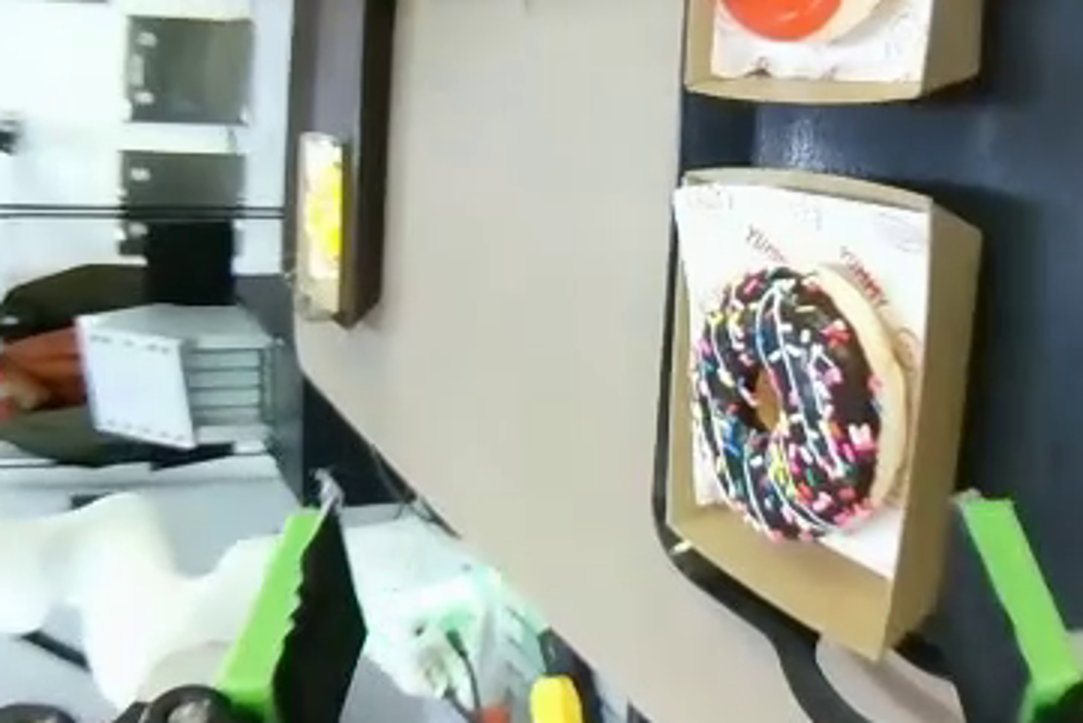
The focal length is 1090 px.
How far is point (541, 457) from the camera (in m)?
0.616
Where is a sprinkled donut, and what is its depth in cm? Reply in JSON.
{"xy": [796, 397], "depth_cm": 34.7}
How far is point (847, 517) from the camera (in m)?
0.340
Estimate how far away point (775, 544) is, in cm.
38.2
